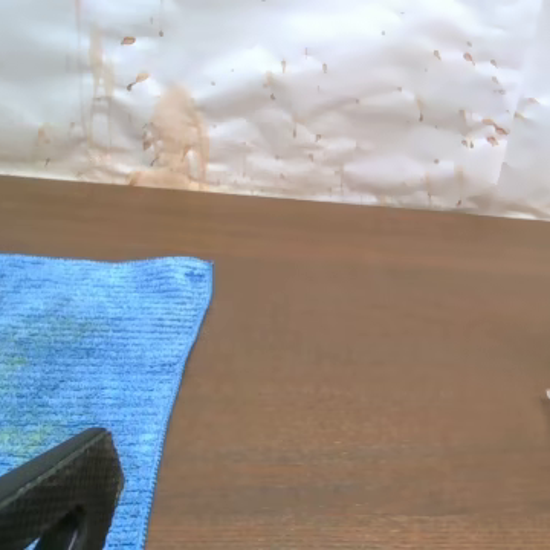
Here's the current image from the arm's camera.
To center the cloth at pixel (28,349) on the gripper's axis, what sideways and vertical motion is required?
left by 22.8 centimeters and down by 11.8 centimeters
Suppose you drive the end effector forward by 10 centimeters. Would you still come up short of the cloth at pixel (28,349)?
yes
